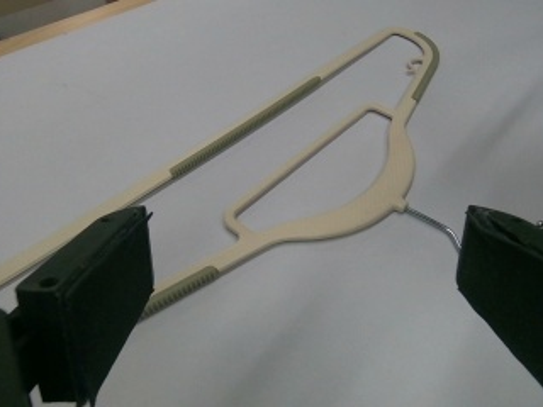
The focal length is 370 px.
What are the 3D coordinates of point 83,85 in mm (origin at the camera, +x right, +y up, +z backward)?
(-160, 100, -310)

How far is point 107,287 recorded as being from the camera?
0.246 feet

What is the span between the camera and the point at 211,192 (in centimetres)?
22.5

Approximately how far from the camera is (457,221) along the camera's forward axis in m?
0.21

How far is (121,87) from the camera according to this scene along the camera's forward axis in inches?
12.07

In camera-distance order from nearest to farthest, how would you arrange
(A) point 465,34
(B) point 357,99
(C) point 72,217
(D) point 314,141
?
(C) point 72,217 < (D) point 314,141 < (B) point 357,99 < (A) point 465,34

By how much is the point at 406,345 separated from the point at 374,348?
0.56 inches

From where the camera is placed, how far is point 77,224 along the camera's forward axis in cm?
20.8

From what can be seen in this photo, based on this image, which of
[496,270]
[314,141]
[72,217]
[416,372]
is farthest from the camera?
[314,141]

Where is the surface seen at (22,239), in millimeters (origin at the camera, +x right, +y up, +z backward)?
(-139, -20, -202)

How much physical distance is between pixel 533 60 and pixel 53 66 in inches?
16.86

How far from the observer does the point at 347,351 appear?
160 mm

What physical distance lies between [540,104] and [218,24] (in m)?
0.30

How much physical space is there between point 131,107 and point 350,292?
21.8 cm

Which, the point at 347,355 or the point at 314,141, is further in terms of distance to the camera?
the point at 314,141

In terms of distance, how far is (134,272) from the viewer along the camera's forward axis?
0.284 ft

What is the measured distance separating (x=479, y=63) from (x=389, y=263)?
0.23 metres

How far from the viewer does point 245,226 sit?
0.21 m

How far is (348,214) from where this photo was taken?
0.21m

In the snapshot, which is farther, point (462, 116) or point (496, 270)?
point (462, 116)

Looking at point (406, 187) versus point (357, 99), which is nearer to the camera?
point (406, 187)

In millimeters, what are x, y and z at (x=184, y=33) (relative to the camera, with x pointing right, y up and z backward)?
(-89, 174, -373)

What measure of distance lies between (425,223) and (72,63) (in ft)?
1.08
